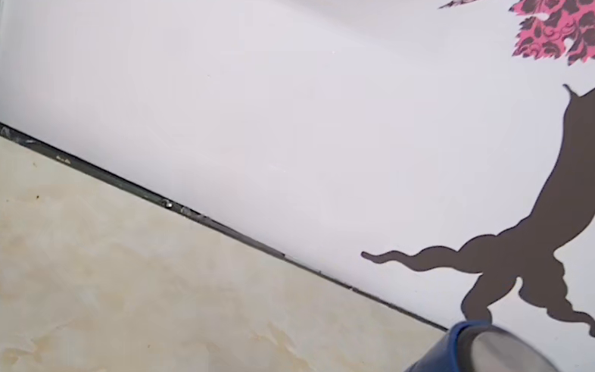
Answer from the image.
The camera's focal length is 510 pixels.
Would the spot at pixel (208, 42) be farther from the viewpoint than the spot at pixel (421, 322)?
No
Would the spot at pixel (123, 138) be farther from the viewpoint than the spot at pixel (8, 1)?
Yes
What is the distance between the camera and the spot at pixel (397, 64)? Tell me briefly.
Depth: 482 mm.
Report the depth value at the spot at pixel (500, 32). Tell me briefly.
It's about 469 mm away.
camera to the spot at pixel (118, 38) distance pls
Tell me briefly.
Estimated at 459 mm.
